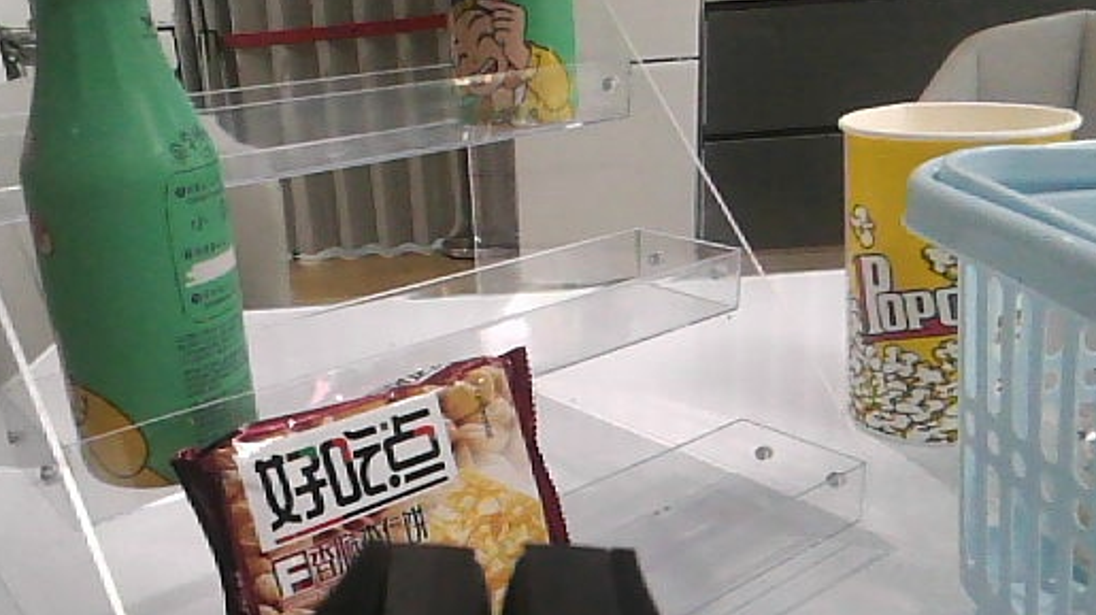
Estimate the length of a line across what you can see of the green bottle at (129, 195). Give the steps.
True size ≈ 6.5 cm
Edge pixels: (29, 215), (225, 176)
Size in pixels = sqrt((225 - 29)^2 + (215 - 176)^2) = 200 px
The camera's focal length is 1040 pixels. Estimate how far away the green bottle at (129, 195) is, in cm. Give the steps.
Depth = focal length * true size / size in pixels = 1040 * 6.5 / 200 = 33.8 cm
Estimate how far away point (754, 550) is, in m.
0.503
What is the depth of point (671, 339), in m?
0.791
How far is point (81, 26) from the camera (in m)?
0.331
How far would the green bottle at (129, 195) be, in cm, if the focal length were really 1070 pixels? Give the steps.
Depth = focal length * true size / size in pixels = 1070 * 6.5 / 200 = 34.8 cm
